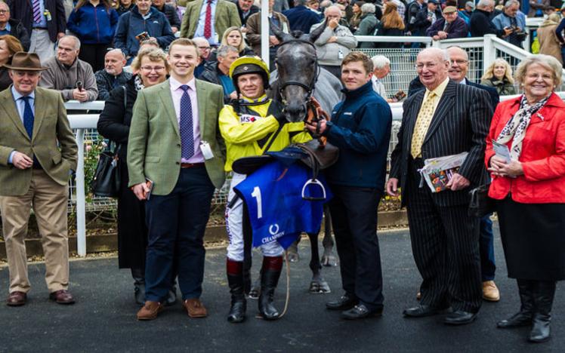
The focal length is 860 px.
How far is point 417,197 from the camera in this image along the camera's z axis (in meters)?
6.52

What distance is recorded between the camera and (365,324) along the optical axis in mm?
6305

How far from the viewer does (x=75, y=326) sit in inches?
246

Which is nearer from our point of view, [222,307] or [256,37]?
[222,307]

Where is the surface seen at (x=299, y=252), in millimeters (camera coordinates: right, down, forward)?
(173, 774, 8773)

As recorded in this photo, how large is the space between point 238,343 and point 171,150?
1510 mm

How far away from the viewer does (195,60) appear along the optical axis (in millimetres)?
6441

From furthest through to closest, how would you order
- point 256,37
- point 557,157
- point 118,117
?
point 256,37
point 118,117
point 557,157

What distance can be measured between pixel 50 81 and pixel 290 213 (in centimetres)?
422

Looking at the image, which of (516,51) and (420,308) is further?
(516,51)

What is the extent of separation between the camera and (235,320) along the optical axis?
629 centimetres

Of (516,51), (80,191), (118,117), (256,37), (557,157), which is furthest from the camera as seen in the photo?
(516,51)

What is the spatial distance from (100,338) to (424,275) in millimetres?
2480

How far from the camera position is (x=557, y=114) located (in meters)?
5.76

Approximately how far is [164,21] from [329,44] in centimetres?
238

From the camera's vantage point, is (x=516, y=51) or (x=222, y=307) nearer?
(x=222, y=307)

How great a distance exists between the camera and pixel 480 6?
15844 mm

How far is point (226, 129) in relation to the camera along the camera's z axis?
244 inches

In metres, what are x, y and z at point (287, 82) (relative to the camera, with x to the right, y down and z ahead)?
(0.04, -0.72, 6.60)

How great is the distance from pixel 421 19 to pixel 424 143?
10862 mm

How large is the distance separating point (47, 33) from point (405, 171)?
729cm

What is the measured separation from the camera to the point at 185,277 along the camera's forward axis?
6.52 meters

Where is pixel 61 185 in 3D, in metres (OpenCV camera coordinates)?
(-1.78, 0.08, 6.93)
